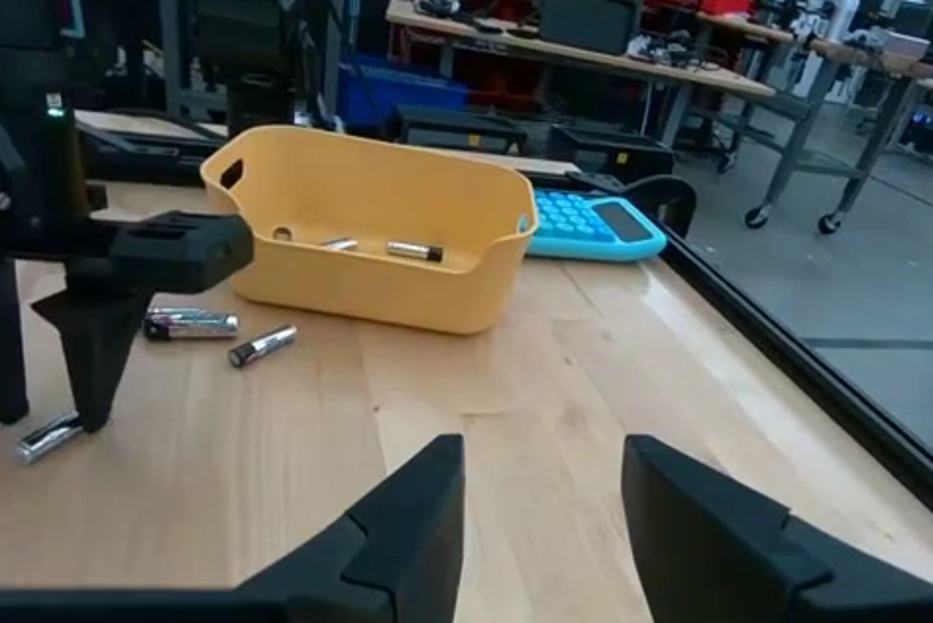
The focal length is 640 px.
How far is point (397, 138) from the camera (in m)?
2.234
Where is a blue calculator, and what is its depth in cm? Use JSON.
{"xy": [594, 228], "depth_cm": 56.9}
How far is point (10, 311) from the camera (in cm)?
27.3
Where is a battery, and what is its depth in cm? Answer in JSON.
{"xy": [48, 439], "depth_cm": 27.7}
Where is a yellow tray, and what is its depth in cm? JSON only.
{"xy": [315, 185], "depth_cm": 49.0}
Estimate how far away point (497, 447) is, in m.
0.336
